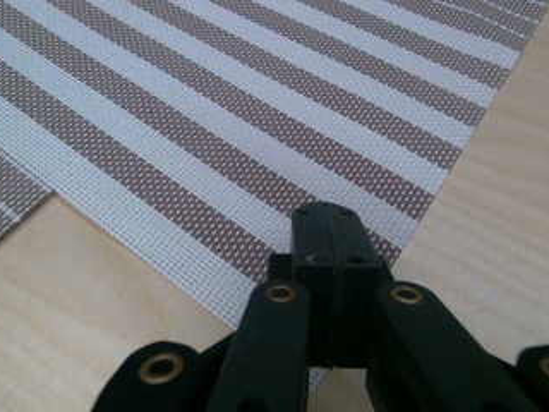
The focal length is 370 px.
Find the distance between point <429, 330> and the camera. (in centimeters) 5.9 cm
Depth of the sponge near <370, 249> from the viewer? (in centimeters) not in the image
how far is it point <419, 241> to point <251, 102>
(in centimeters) 8.1 cm
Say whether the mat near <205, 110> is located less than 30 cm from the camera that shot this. yep
